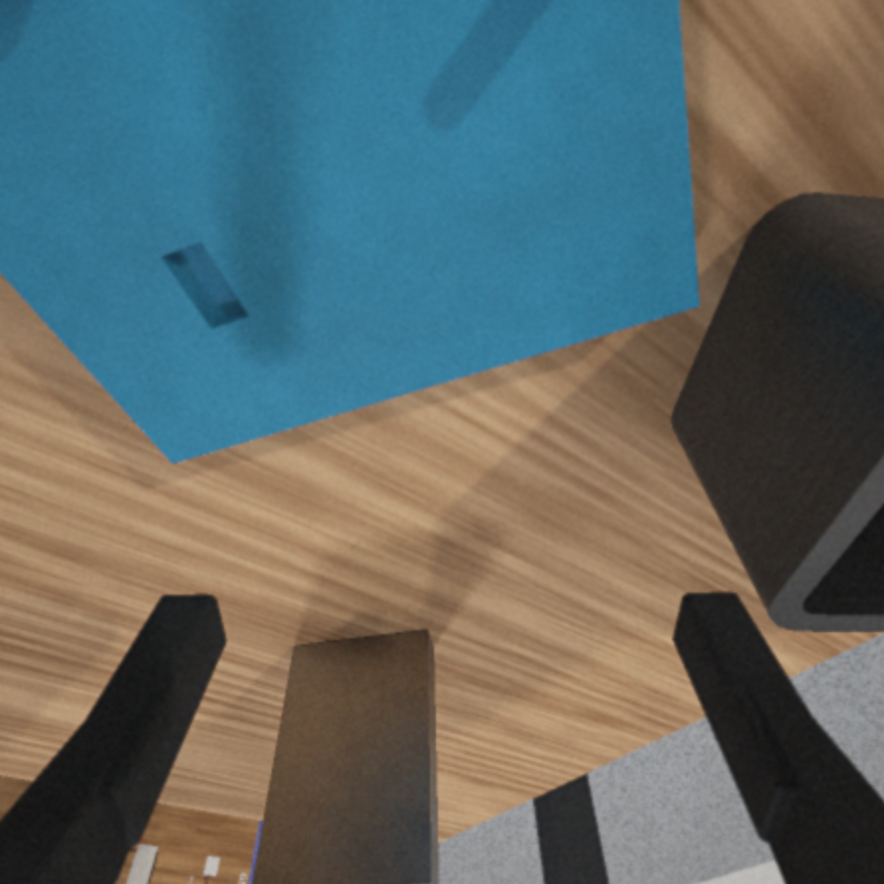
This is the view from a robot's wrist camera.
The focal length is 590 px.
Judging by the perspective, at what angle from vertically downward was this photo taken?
42 deg.

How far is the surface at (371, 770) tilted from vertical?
0 deg.

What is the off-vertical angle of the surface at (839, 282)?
0 deg.

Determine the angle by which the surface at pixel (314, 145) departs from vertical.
90 deg.

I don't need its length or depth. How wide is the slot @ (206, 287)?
0.008m.

